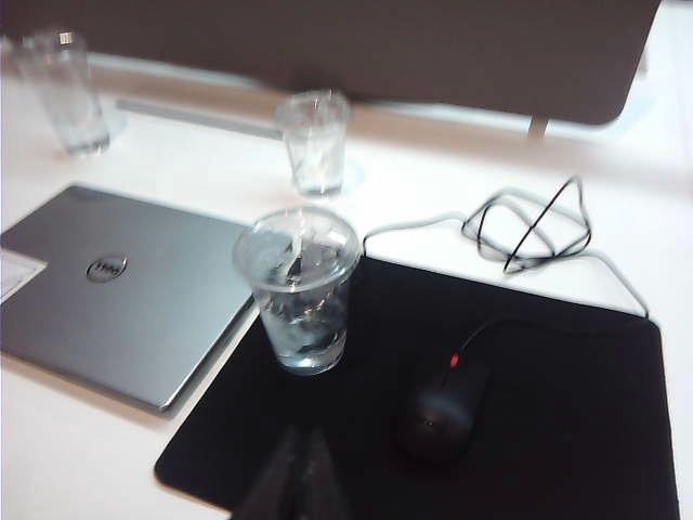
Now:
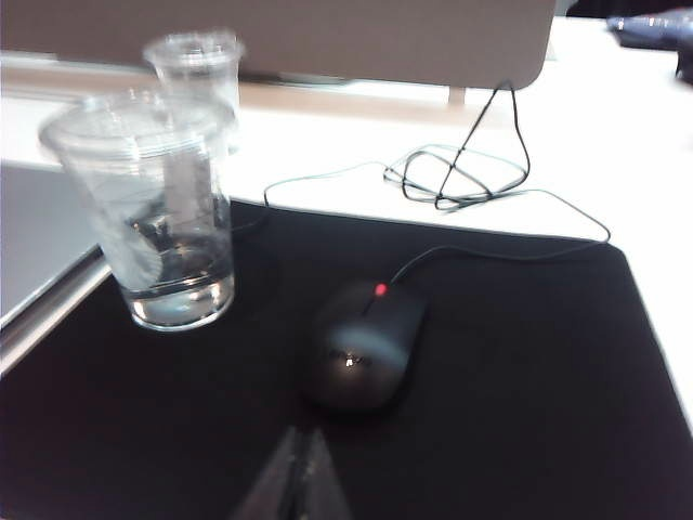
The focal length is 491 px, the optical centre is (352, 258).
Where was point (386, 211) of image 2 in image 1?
[462, 267]
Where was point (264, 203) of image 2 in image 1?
[364, 252]
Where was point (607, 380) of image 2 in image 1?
[619, 451]
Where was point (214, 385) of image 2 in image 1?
[336, 423]
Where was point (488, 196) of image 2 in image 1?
[552, 256]
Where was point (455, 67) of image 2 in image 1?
[538, 104]
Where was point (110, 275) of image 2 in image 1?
[257, 320]
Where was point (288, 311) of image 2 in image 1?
[385, 365]
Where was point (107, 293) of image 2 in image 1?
[256, 336]
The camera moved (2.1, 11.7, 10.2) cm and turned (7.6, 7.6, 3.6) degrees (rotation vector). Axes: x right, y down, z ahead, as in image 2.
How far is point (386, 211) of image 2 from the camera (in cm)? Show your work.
Match in image 1: (462, 267)
Lens distortion: small
Without the rotation = (462, 267) rotated by (-7.6, -7.6, -3.6) degrees = (398, 327)
Disparity in y = 327 - 211 = 116 px
Pixels from centre = 327 - 258 = 69 px
Depth = (focal length * move down - pixels from centre * move ahead) / disparity = (491 * 11.7 - 69 * 10.2) / 116 = (5744.7 - 703.8) / 116 = 5040.9 / 116 = 43.5 cm
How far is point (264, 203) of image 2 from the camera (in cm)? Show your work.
Match in image 1: (364, 252)
Lens distortion: small
Without the rotation = (364, 252) rotated by (-7.6, -7.6, -3.6) degrees = (300, 319)
Disparity in y = 319 - 203 = 116 px
Pixels from centre = 319 - 258 = 61 px
Depth = (focal length * move down - pixels from centre * move ahead) / disparity = (491 * 11.7 - 61 * 10.2) / 116 = (5744.7 - 622.2) / 116 = 5122.5 / 116 = 44.2 cm
